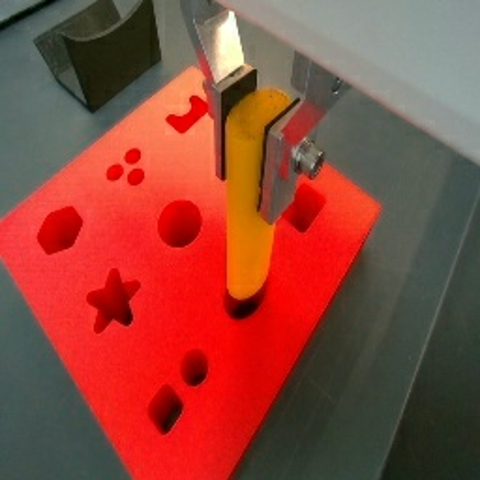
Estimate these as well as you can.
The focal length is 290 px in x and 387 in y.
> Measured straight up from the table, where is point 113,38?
2.0 inches
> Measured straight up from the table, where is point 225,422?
2.0 inches
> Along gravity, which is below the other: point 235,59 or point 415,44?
point 235,59
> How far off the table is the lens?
9.5 inches
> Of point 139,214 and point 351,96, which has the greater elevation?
point 139,214
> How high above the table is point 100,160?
2.0 inches
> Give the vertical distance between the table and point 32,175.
0.0 inches
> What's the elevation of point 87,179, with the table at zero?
2.0 inches
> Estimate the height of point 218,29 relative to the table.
6.9 inches
